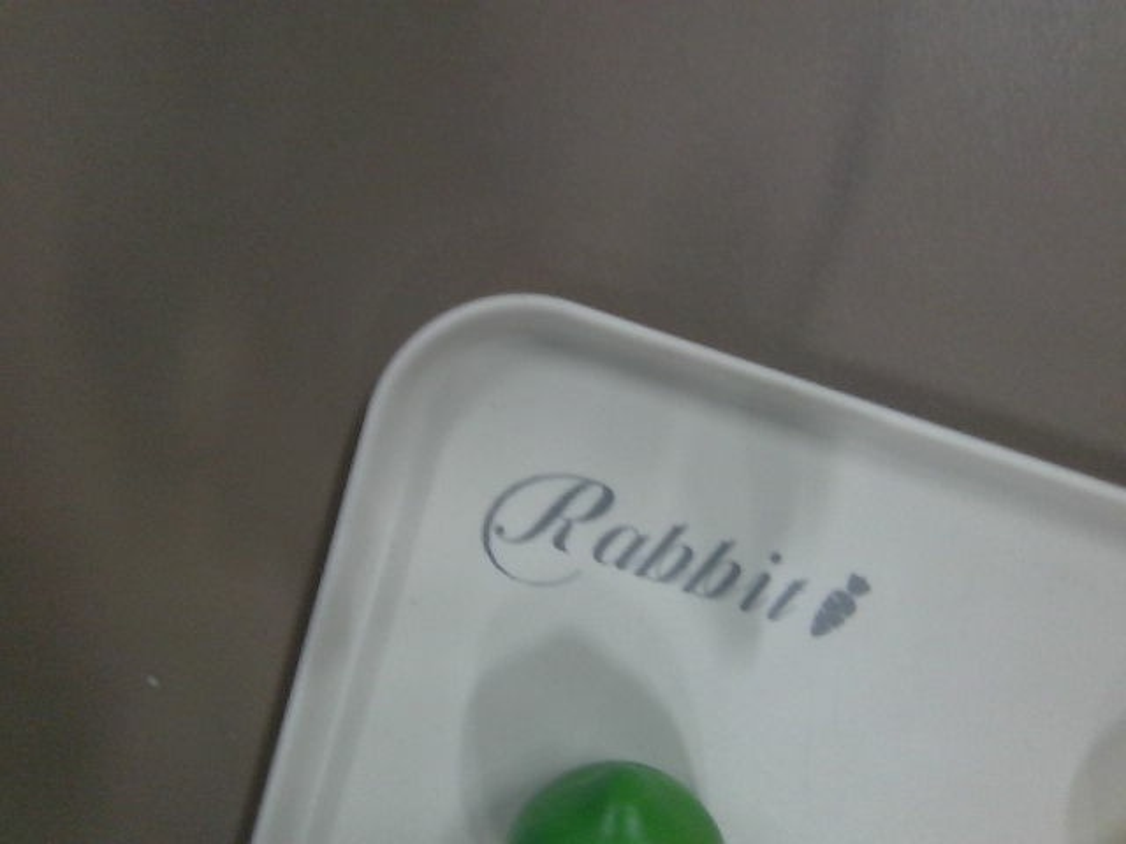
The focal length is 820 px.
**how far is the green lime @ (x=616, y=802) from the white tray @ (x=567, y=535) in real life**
5.7 centimetres.

